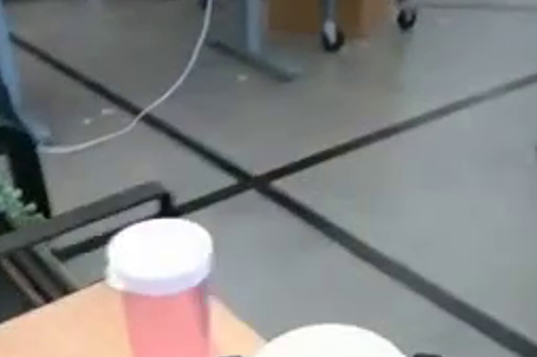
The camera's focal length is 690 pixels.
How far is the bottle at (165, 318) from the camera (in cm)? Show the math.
Physical size ≈ 2.2 cm
Endpoints: (126, 318), (209, 318)
Size in the image = 209 - 126 = 83 px
Distance = focal length * physical size / size in the image = 690 * 2.2 / 83 = 18.3 cm
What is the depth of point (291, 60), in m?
3.349
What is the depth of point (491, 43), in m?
3.549
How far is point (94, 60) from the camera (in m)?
3.425
